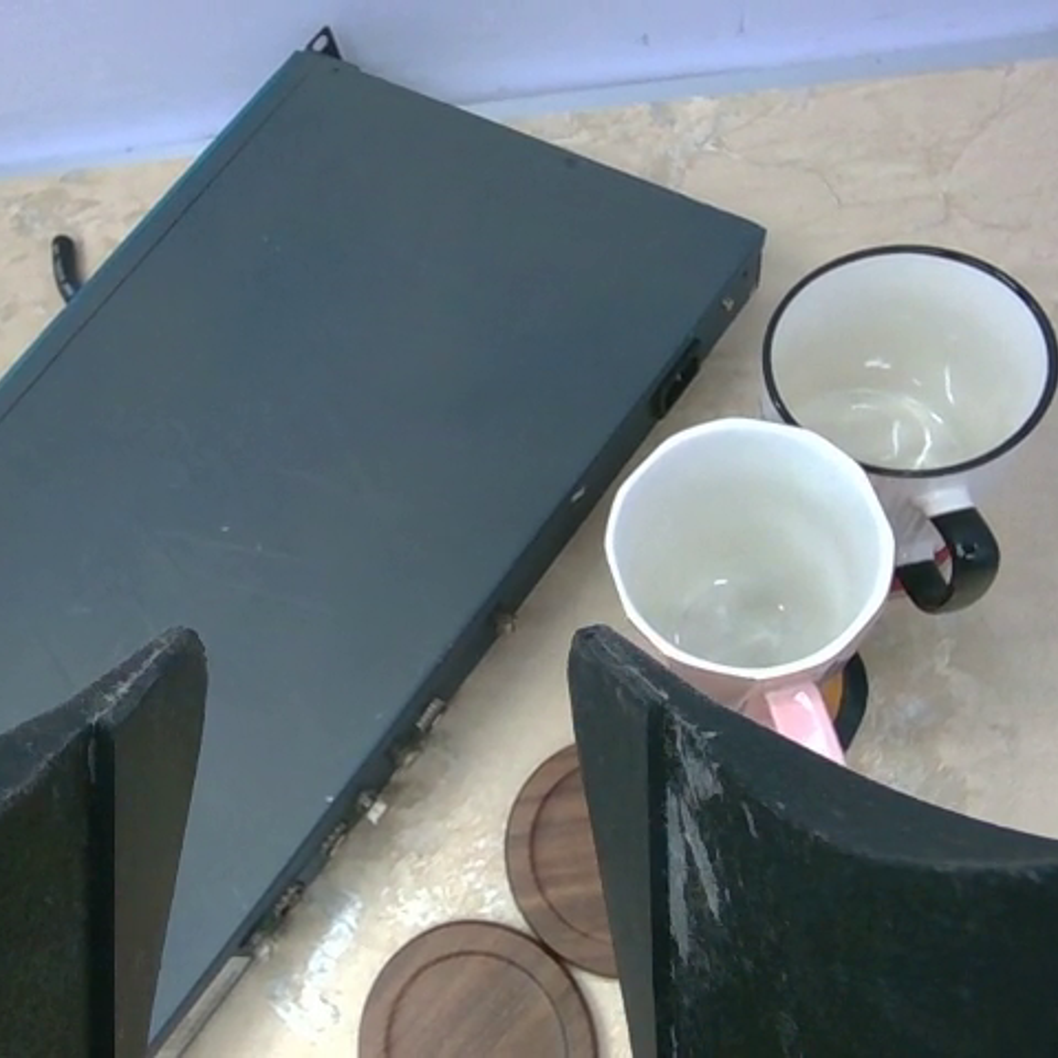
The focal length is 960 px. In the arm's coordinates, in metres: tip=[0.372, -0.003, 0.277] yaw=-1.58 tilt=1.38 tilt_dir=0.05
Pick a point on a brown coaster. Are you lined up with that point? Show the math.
Brown coaster: at (472, 992)
Where the gripper would land if lowered vertically: (584, 879)
Offset right in the picture ≈ -0.046 m
Offset up in the picture ≈ -0.039 m
Picture right, in the arm's axes = (cos(yaw), sin(yaw)) = (cos(-1.58), sin(-1.58)) = (-0.009, -1.000)
Picture up, in the arm's axes = (-sin(yaw), cos(yaw)) = (1.000, -0.009)
Move = offset right · picture right + offset up · picture up = -0.046 · (-0.009, -1.000) + (-0.039) · (1.000, -0.009) = (-0.039, 0.046) m
Target = tip + move = (0.372, -0.003) + (-0.039, 0.046) = (0.333, 0.043) m
Distance to move = √((-0.039)² + 0.046²) = 0.060 m
Lined up (within 0.02 m)? 0.060 ≥ 0.02, so no
